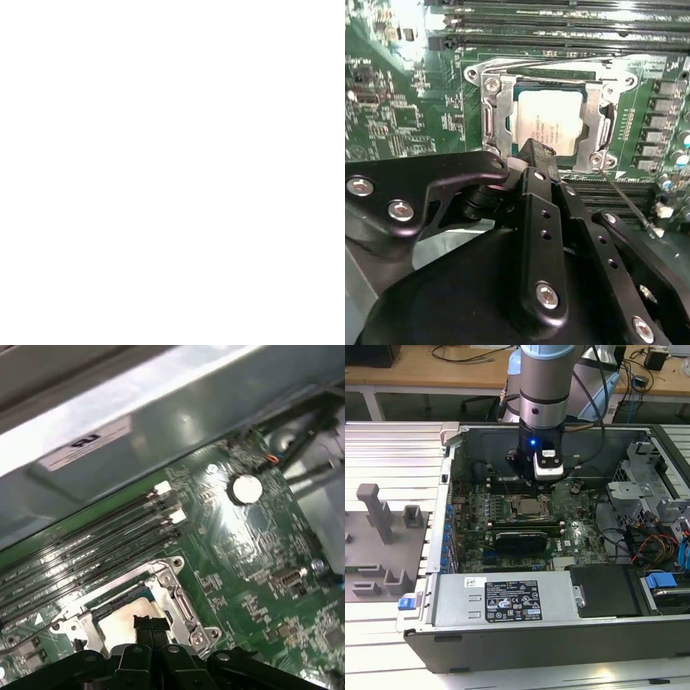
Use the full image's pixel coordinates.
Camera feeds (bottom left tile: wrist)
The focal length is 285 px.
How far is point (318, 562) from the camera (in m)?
0.202
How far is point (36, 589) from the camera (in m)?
0.197
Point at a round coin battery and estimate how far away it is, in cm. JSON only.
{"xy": [245, 488], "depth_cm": 19.7}
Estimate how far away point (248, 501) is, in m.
0.197
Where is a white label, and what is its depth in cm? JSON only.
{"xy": [84, 446], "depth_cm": 8.9}
